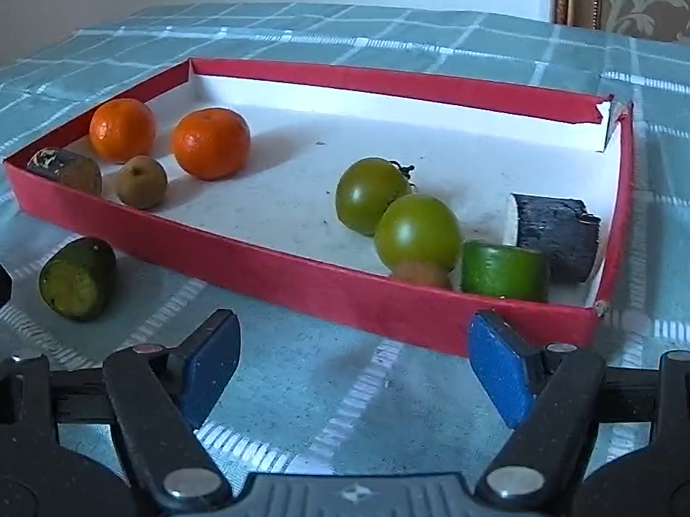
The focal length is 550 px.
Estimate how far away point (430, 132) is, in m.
0.343
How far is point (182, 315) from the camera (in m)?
0.215
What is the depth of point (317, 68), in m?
0.377
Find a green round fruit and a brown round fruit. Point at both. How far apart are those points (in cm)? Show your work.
Green round fruit: at (419, 228), depth ≈ 21.2 cm
Brown round fruit: at (141, 182), depth ≈ 27.0 cm
Difference across the image ≈ 13.7 cm
Depth difference = 27.0 - 21.2 = 5.8 cm
Total distance = sqrt(difference across the image^2 + depth difference^2) = sqrt(13.7^2 + 5.8^2) = 14.9 cm
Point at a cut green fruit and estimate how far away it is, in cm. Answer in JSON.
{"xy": [76, 282], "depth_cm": 20.5}
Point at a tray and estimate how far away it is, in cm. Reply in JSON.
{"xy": [293, 102], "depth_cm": 38.8}
